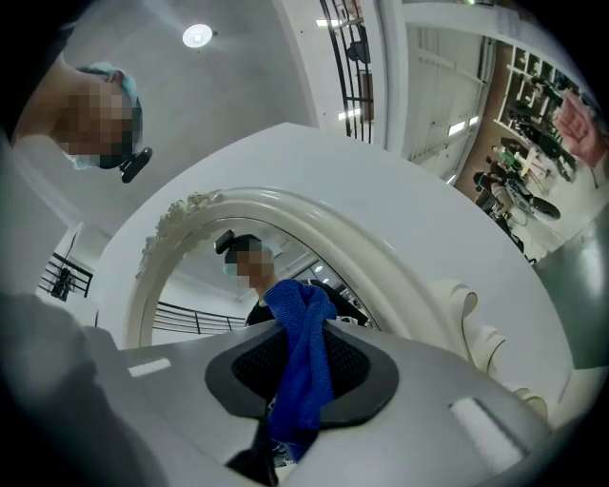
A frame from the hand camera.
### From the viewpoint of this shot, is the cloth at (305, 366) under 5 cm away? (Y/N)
N.

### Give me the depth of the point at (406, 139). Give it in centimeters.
161.5 cm.

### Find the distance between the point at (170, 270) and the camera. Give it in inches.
10.9 in.

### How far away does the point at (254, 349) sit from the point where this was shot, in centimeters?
6.0 cm.

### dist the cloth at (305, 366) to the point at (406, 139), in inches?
109.5 in.

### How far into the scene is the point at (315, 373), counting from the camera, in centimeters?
6.9 cm.

